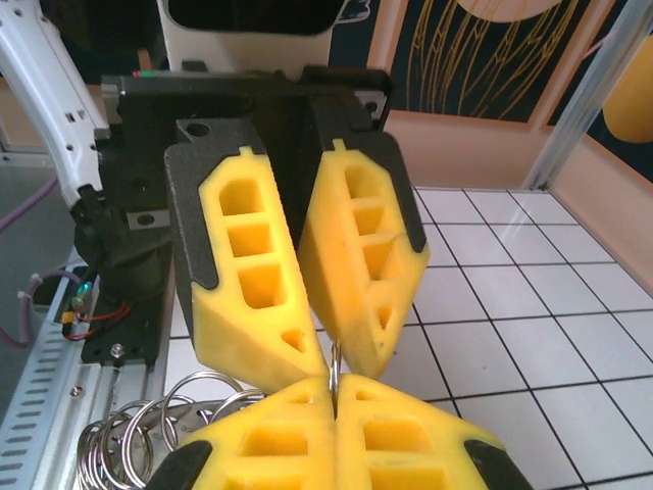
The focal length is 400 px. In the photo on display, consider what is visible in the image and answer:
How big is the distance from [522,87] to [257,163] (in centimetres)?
78.2

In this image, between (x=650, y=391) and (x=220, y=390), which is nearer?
(x=220, y=390)

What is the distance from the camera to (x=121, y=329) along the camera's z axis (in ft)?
1.39

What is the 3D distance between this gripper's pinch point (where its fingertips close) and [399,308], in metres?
0.03

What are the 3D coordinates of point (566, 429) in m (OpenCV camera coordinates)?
(0.259, 0.194, 0.430)

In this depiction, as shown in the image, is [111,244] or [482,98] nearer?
[111,244]

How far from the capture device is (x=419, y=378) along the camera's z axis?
0.45 metres

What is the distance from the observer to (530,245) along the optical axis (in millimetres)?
671

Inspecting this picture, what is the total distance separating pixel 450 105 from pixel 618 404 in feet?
1.74

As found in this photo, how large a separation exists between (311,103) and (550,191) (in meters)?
0.89

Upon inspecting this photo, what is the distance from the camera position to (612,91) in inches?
28.62

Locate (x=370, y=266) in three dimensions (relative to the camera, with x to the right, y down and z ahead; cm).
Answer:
(1.2, 0.5, 11.2)

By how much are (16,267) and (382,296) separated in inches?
20.71

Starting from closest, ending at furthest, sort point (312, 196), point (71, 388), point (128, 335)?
point (312, 196)
point (71, 388)
point (128, 335)

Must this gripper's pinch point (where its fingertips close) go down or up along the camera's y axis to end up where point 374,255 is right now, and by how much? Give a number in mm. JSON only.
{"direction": "up", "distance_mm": 33}

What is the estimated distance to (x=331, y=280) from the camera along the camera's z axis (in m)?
0.12

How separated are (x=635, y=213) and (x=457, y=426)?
0.81 metres

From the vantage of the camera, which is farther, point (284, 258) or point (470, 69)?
point (470, 69)

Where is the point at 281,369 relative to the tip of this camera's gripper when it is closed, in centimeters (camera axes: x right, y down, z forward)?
(-1.3, -0.7, 0.0)

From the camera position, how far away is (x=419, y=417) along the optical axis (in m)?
0.07

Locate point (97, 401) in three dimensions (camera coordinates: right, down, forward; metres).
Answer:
(-0.214, 0.142, 0.373)

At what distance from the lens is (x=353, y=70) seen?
143mm

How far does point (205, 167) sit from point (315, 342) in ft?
0.17

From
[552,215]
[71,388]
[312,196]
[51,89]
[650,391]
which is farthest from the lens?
[552,215]

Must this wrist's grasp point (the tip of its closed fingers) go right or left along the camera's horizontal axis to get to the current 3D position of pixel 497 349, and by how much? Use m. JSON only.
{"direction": "right", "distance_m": 0.210}

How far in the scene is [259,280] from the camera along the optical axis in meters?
0.10

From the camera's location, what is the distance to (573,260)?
65.8cm
